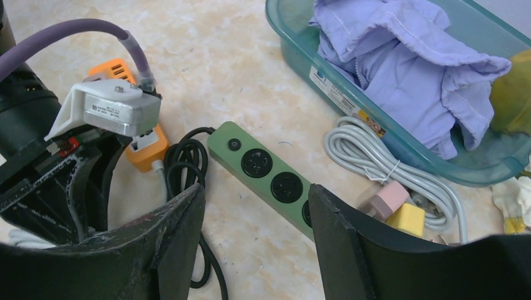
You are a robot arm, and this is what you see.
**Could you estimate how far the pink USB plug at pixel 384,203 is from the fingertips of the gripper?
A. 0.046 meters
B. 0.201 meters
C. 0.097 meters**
B. 0.201 meters

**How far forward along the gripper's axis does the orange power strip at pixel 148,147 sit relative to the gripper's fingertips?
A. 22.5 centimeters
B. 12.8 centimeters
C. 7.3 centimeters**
B. 12.8 centimeters

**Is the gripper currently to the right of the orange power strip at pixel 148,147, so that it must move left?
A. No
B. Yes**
B. Yes

